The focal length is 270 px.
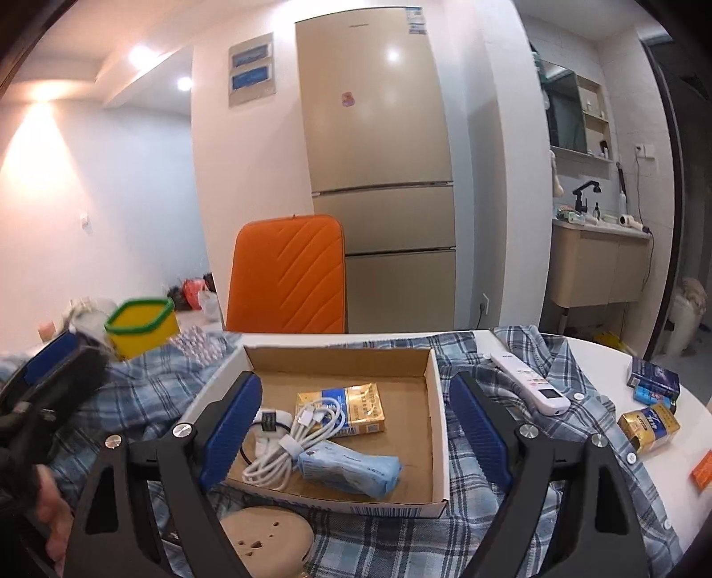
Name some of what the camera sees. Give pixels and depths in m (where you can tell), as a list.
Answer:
- round tan disc (267, 538)
- white remote (530, 383): 0.236 m
- light blue soft pack (352, 467): 0.173 m
- shallow cardboard box (438, 427): 0.203 m
- gold packet (361, 407): 0.254 m
- coiled white cable (294, 440)

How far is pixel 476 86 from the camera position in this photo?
3.026 ft

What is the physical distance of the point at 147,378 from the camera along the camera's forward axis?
0.908ft

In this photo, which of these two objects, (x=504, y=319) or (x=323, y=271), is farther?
(x=504, y=319)

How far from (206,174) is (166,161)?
171.6 centimetres

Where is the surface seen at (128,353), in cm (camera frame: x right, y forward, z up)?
(-37.9, 33.2, -9.0)

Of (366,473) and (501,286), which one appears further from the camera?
(501,286)

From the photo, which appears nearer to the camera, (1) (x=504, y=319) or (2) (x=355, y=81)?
(2) (x=355, y=81)

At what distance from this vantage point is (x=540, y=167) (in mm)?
853

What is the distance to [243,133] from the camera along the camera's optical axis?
1322mm

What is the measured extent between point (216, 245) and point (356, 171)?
117.6 cm

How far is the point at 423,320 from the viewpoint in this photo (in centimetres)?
110.2

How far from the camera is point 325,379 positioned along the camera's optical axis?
1.065ft

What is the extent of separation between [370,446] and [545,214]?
117.5cm

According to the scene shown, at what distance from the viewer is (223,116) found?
1276 mm

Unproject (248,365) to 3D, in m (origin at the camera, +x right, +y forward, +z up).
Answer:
(-0.143, 0.339, -0.088)

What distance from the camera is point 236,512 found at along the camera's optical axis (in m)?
0.148

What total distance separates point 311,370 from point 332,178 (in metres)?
0.795
